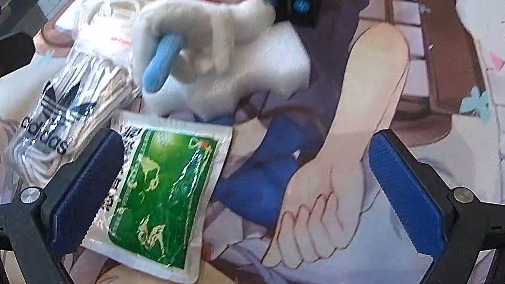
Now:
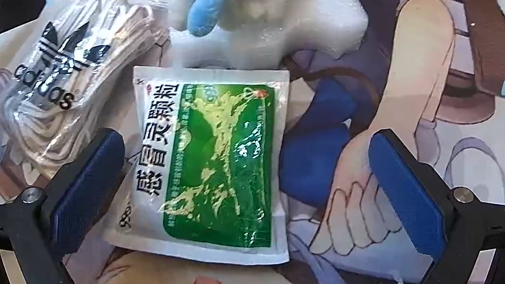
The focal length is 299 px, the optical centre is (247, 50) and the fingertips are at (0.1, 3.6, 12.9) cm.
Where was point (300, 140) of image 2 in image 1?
[253, 171]
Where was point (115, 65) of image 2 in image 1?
[101, 118]
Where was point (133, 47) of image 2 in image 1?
[116, 102]
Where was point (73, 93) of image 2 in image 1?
[67, 141]
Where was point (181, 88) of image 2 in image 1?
[142, 132]
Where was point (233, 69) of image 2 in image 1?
[191, 117]
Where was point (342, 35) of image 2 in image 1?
[286, 79]
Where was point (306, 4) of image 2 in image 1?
[252, 55]
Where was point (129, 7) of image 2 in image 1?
[112, 67]
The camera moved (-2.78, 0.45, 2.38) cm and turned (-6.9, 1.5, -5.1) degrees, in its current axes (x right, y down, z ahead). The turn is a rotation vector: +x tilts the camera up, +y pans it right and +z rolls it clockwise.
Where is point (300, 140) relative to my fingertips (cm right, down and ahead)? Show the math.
Match in image 1: (253, 171)
Lens distortion: small
With the camera's turn undone = (253, 171) rotated by (6.9, -1.5, 5.1) degrees = (236, 131)
Shift in x = 236 - 300 = -64 px
Pixels from centre = 236 - 247 = -11 px
Depth = (focal length * move right - pixels from centre * move ahead) / shift = (299 * (-2.78) - (-11) * 2.38) / (-64) = (-831.22 - (-26.18)) / (-64) = -805.04 / (-64) = 12.6 cm
Right of the camera ~ 2.4 cm
Down from the camera ~ 4.0 cm
Offset = (right, down, depth) - fingertips = (2.4, 4.0, 12.6) - (0.1, 3.6, 12.9) = (2.3, 0.4, -0.3) cm
Between the fingers? maybe
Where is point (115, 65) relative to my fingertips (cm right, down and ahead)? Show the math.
Match in image 1: (101, 118)
Lens distortion: too large to triangulate
Depth by eye ~ 12.6 cm
Right of the camera ~ -6.0 cm
Down from the camera ~ 0.7 cm
Offset = (right, down, depth) - fingertips = (-6.0, 0.7, 12.6) - (0.1, 3.6, 12.9) = (-6.1, -2.9, -0.3) cm
Between the fingers? no
